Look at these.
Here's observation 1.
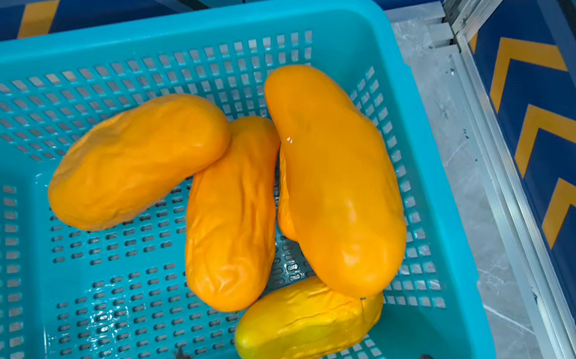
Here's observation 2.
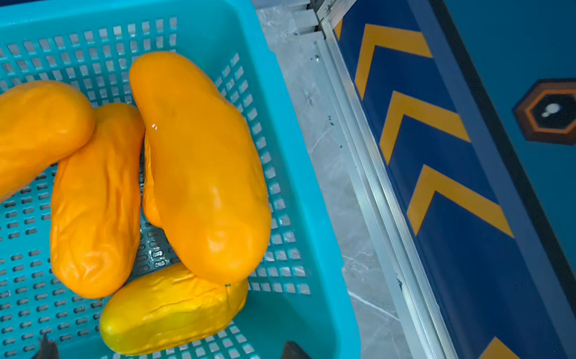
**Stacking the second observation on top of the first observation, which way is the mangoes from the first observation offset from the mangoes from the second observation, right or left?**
right

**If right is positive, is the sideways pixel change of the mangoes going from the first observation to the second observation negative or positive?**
negative

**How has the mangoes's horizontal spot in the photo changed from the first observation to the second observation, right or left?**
left

